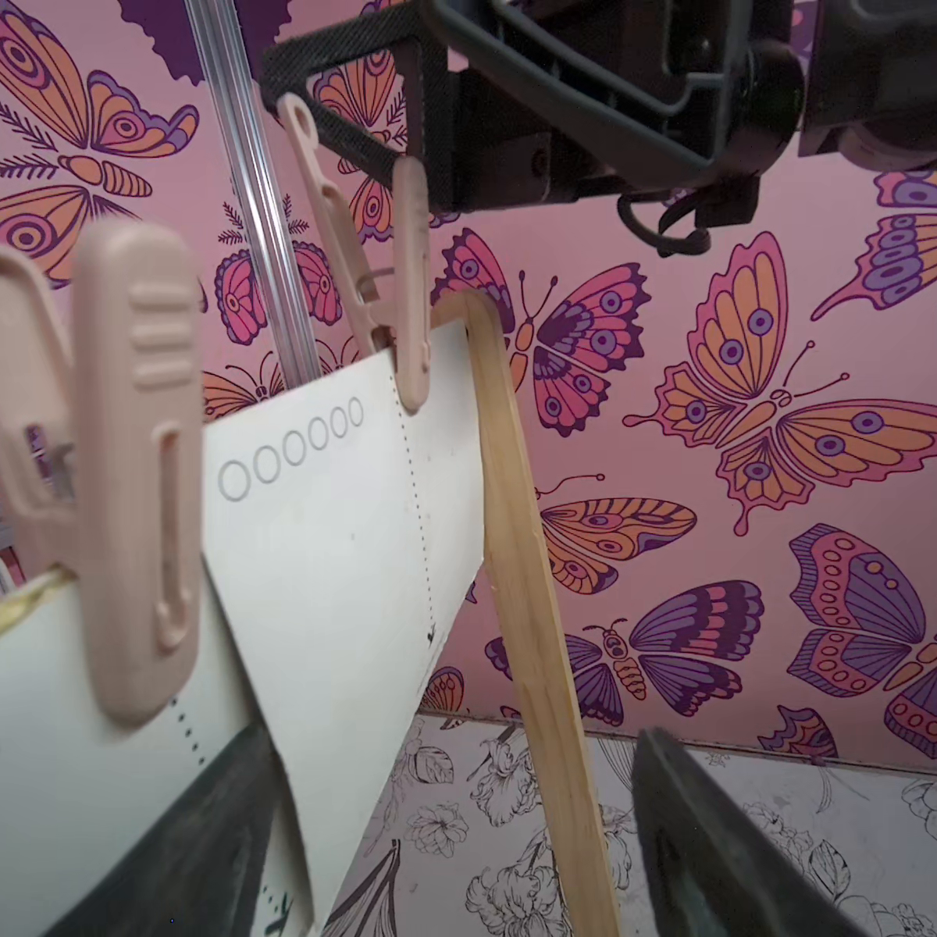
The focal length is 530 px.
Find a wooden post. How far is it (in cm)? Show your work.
Location: (519, 574)
Edges: (499, 622), (557, 609)
Span in the image = sqrt((557 - 499)^2 + (622 - 609)^2) = 59 px
Real span: about 2.7 cm
Distance from the camera = focal length * real span / span in the image = 530 * 2.7 / 59 = 24.3 cm
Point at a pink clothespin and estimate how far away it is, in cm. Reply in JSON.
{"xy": [400, 314], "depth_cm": 14.5}
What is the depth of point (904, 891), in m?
0.398
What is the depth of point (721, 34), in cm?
12.8
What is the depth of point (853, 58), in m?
0.178
